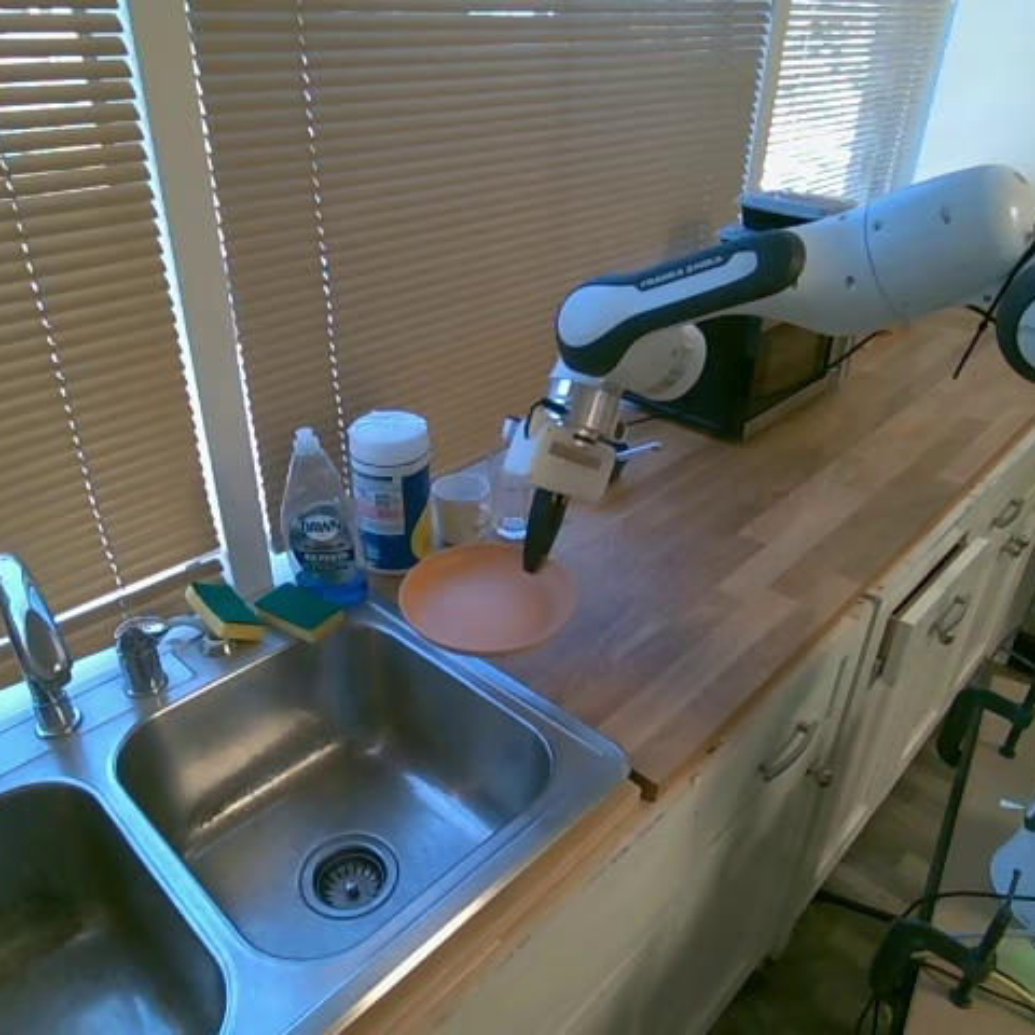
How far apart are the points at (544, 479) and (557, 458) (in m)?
0.03
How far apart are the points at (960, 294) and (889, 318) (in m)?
0.06
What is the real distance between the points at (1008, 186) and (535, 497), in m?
0.54
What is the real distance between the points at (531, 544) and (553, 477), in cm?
9.1
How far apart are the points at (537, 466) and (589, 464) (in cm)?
12.1
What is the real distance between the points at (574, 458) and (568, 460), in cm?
1.9
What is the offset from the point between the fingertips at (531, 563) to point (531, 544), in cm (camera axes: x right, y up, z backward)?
-0.1, 2.4, 1.1
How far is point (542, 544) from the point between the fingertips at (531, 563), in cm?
3.1
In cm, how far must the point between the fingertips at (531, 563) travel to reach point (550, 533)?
4.3
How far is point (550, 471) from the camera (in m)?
0.98
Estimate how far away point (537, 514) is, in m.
1.02
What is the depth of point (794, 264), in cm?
75.3
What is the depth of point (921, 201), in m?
0.70
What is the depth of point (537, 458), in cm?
95.2
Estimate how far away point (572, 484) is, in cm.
103.2
